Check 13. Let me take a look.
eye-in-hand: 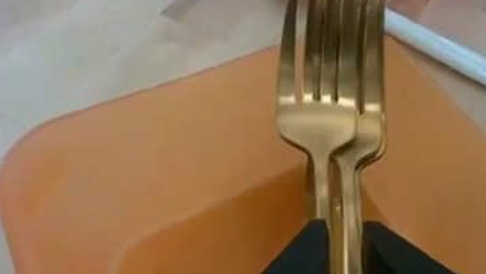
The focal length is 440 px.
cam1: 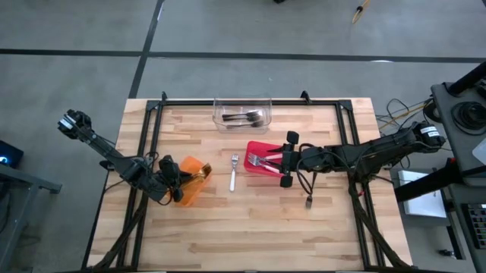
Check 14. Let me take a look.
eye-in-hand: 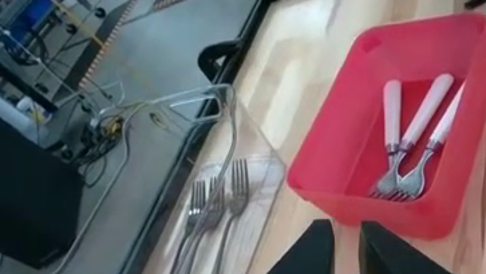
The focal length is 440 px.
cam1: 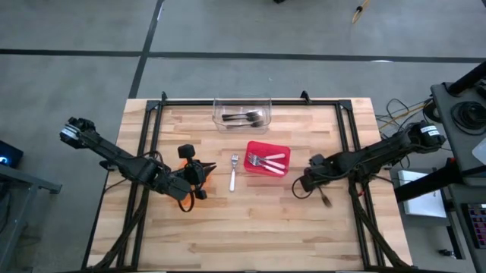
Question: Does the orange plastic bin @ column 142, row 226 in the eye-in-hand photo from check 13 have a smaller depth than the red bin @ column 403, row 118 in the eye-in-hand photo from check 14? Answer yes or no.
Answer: yes

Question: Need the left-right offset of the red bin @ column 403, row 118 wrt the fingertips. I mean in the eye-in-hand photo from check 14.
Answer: 0.081 meters to the right

